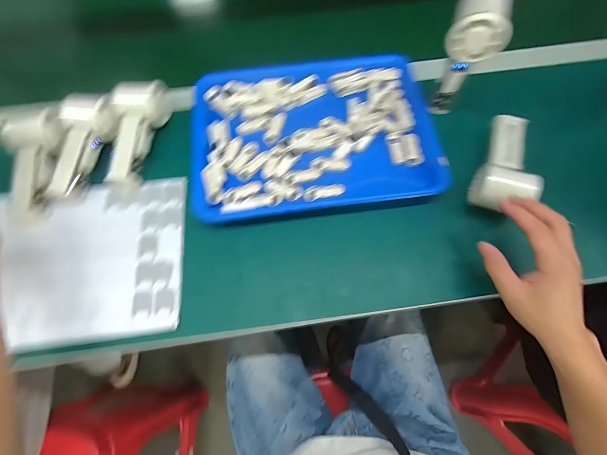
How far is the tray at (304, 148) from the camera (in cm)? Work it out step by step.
Endpoints: (191, 151), (432, 119)
True size ≈ 35.6 cm
Size in the image = √((432 - 191)² + (151 - 119)²) = 243 px
Focal length ≈ 310 px
Depth = focal length · true size / size in the image = 310 · 35.6 / 243 = 45.4 cm
